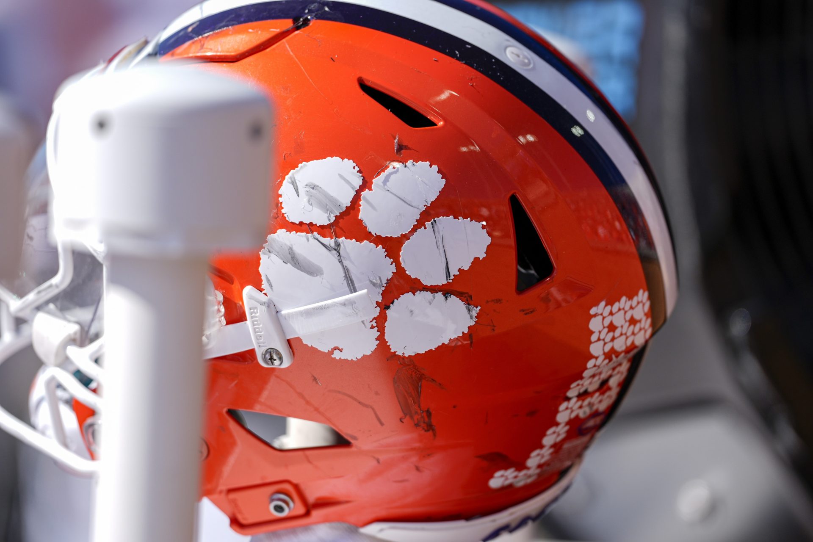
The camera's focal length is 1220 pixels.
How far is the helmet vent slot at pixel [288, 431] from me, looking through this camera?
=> about 0.592 meters
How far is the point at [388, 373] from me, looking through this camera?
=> about 0.533 meters
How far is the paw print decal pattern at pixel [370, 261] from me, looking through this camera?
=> about 0.514 meters
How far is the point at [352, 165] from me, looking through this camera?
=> about 0.511 meters
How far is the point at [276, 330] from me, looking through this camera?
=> about 0.520 meters
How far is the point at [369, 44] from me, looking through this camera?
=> about 0.529 meters
